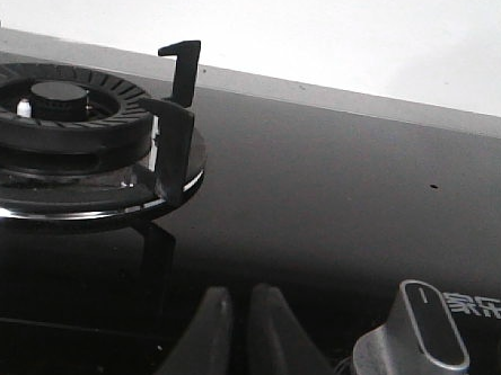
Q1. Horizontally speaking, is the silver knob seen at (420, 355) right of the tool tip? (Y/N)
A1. Y.

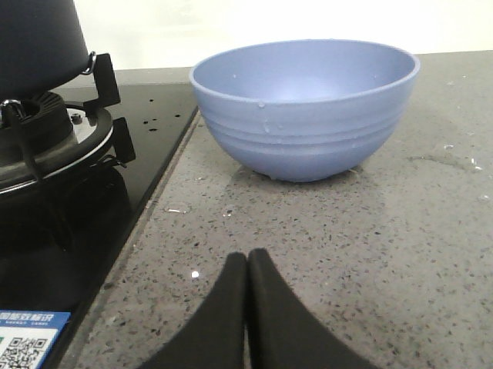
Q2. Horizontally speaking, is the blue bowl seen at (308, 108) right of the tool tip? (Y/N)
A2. Y.

